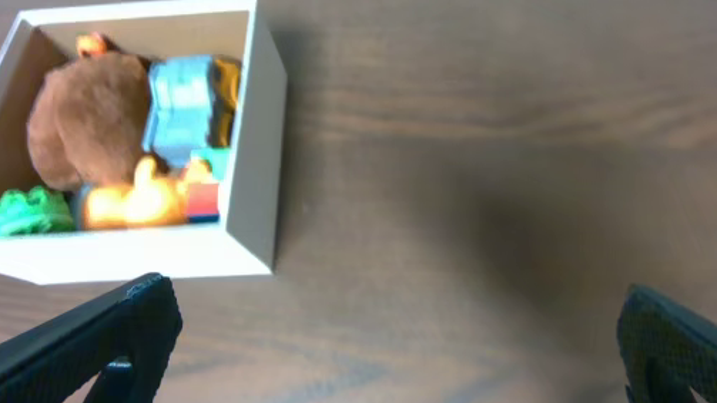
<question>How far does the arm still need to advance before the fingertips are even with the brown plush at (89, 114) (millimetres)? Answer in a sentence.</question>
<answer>The forward distance from the fingertips along the tool axis to the brown plush at (89, 114) is 225 millimetres.</answer>
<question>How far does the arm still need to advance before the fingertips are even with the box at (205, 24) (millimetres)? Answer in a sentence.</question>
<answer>The forward distance from the fingertips along the tool axis to the box at (205, 24) is 290 millimetres.</answer>
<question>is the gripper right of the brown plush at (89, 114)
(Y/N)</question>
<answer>Y.</answer>
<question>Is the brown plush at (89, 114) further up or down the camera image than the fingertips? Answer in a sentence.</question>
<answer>In the camera image, the brown plush at (89, 114) appears further up.</answer>
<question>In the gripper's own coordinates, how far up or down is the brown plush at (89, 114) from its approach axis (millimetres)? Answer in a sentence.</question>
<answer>In the gripper's frame, the vertical correction needed to align with the brown plush at (89, 114) is 39 millimetres down.</answer>
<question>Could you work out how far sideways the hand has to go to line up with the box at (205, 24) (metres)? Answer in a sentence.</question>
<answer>The sideways correction needed to align the end effector with the box at (205, 24) is 0.144 metres to the left.</answer>
